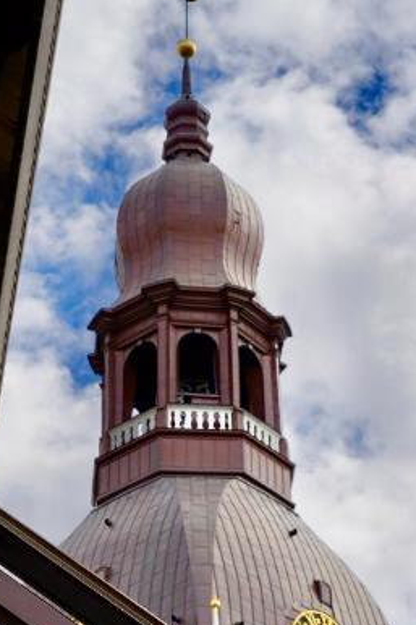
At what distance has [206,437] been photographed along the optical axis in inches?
1659

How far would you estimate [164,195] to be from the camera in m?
46.2

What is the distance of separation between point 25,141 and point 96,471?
39321 mm

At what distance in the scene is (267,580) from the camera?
38992 millimetres

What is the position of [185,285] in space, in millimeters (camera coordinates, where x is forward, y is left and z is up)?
(43781, 590, 688)

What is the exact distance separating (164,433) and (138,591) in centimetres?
546

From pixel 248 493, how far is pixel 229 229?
8.33m

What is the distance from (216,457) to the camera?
137 ft

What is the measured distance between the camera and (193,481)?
4123 centimetres

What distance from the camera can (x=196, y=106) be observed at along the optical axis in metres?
51.6

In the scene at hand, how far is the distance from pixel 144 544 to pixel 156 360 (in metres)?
6.48

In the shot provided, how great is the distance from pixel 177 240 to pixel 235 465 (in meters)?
7.14

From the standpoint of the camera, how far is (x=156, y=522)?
39.8 meters

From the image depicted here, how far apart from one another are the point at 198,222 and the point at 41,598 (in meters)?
40.8

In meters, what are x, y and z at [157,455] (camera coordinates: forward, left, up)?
(41.75, 1.25, -3.57)

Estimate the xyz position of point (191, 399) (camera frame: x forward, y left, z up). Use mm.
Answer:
(44005, 425, -2271)

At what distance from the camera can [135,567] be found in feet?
128

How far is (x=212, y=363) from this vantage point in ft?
146
